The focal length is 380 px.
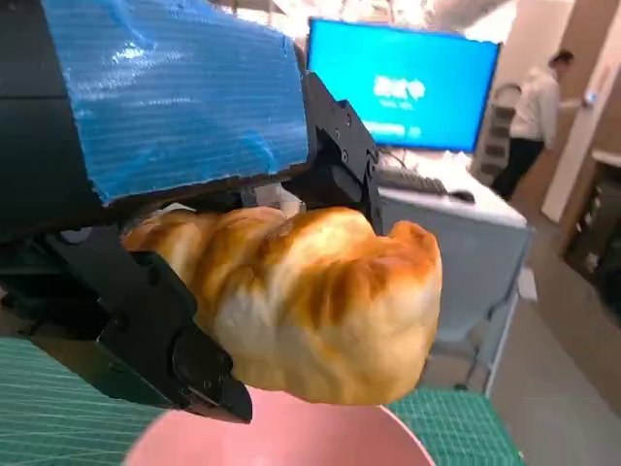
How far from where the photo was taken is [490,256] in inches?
35.17

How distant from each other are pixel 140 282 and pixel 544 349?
2170 millimetres

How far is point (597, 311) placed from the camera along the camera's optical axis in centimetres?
226.8

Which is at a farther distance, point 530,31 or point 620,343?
point 530,31

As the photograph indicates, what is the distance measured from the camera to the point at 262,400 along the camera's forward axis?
11.84 inches

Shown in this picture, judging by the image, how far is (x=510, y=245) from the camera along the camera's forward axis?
862 mm

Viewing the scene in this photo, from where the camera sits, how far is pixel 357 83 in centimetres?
106.0

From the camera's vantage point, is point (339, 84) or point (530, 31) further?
point (530, 31)

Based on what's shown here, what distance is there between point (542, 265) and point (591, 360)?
3.966 feet

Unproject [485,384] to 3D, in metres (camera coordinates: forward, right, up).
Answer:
(1.069, 0.499, -0.423)

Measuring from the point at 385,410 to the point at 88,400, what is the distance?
0.946 ft

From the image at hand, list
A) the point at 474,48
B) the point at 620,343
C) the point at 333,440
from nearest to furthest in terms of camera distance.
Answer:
the point at 333,440 < the point at 474,48 < the point at 620,343

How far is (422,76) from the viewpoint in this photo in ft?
3.519

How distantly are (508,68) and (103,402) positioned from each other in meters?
4.008

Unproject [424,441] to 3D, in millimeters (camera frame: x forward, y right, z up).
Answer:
(384, 117, -209)

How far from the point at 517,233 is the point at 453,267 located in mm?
163

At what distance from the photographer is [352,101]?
1077 mm

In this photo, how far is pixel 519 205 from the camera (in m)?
3.656

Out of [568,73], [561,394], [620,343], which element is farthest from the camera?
[568,73]

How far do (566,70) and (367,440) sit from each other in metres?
3.727

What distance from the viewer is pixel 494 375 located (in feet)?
3.456

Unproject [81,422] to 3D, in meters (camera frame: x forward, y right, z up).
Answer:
(0.346, -0.209, -0.172)

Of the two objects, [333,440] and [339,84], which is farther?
[339,84]
